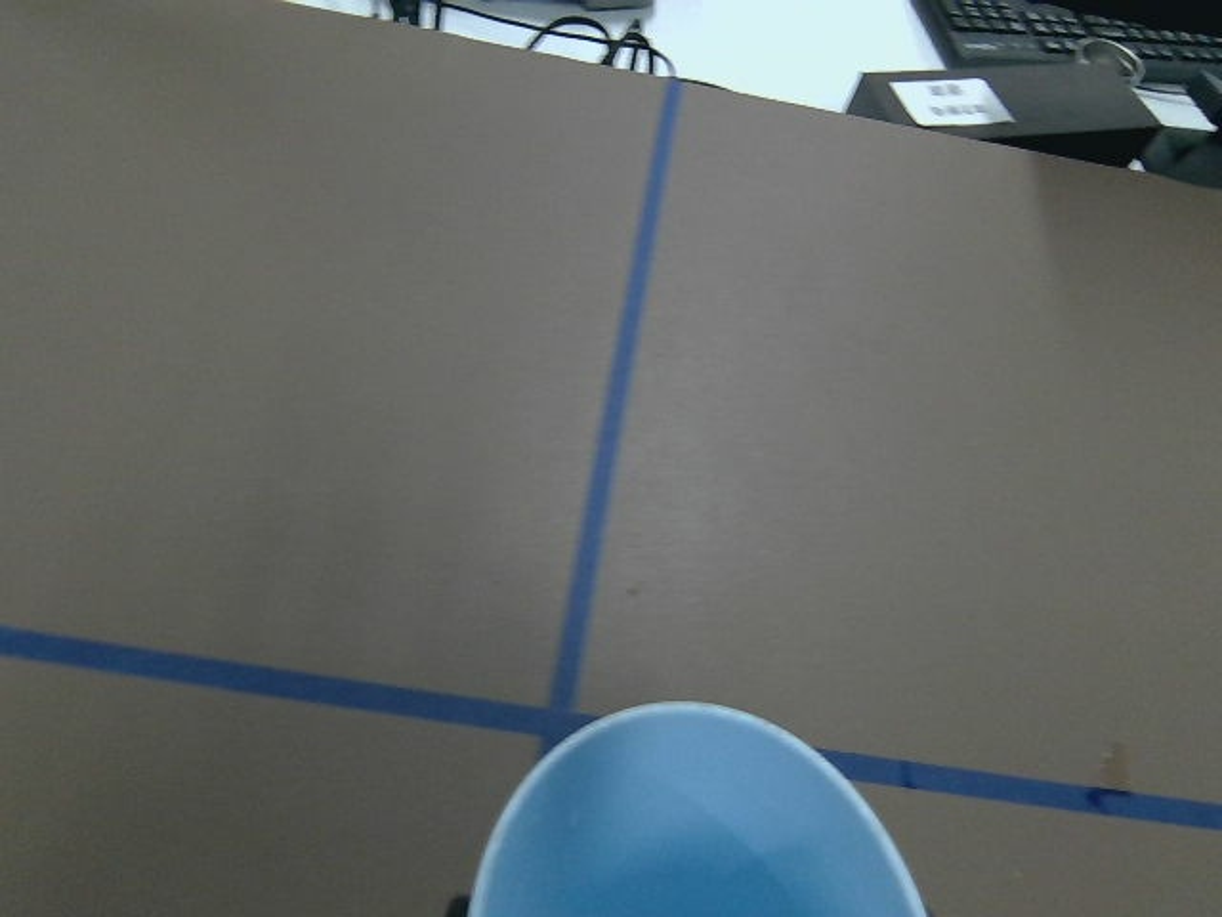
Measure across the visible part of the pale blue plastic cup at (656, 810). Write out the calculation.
True size ~ 6.5 cm
Endpoints: (505, 810), (871, 810)
Apparent size = 871 - 505 = 366 px
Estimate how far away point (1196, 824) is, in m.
0.337
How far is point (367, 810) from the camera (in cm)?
29.9
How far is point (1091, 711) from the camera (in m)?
0.355
